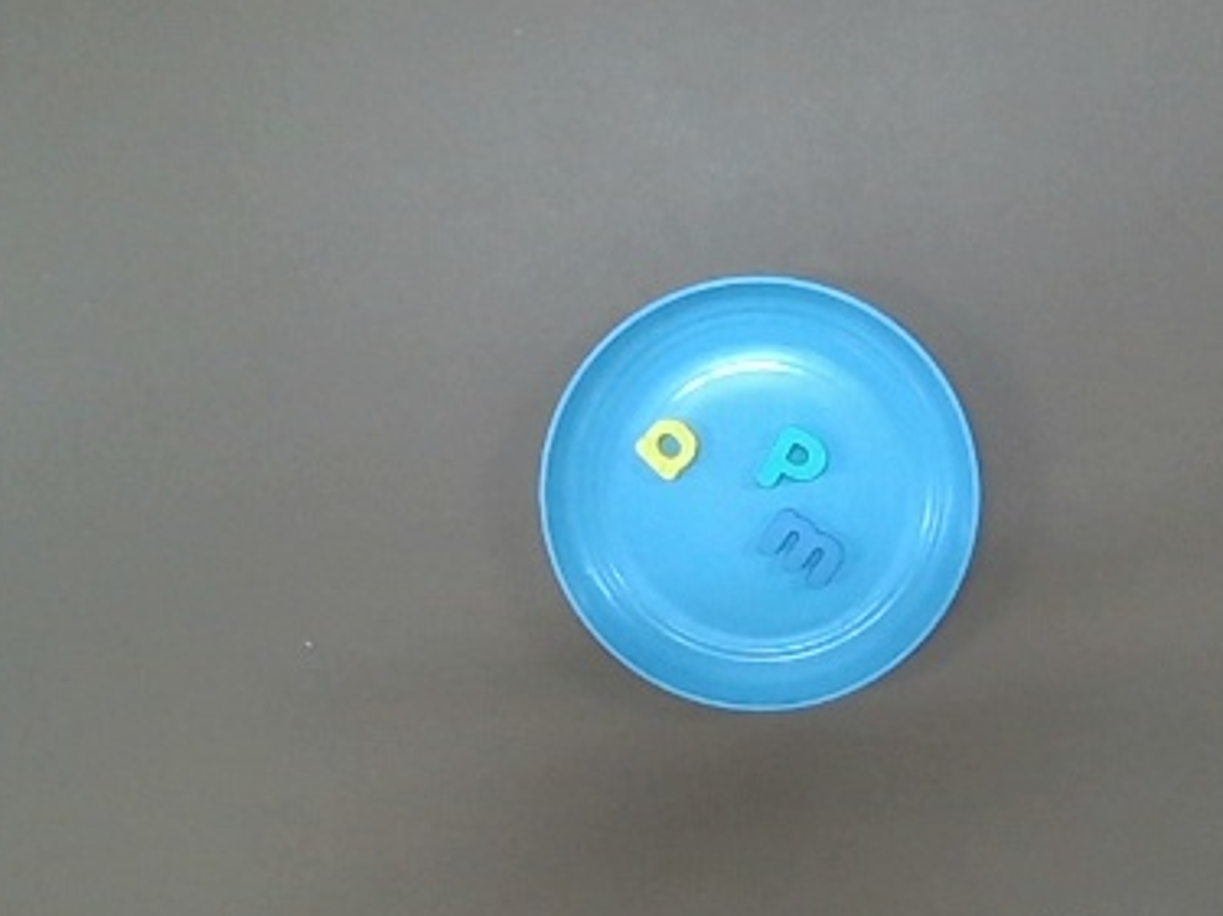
the blue plate at (761, 493) physical width ... 197 millimeters
